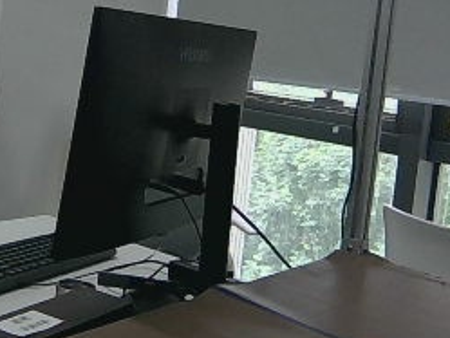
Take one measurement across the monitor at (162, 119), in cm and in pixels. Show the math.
Actual size ≈ 31.5 cm
Edge pixels: (142, 241), (180, 18)
Size in the image = √((180 − 142)² + (241 − 18)²) = 226 px
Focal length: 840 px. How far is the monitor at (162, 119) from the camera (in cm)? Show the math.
Depth = focal length × actual size / size in the image = 840 × 31.5 / 226 = 117.1 cm
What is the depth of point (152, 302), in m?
1.144
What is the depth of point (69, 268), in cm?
139.4
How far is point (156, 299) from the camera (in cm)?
116.3
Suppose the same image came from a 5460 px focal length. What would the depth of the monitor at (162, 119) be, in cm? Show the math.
Depth = focal length × actual size / size in the image = 5460 × 31.5 / 226 = 761.0 cm
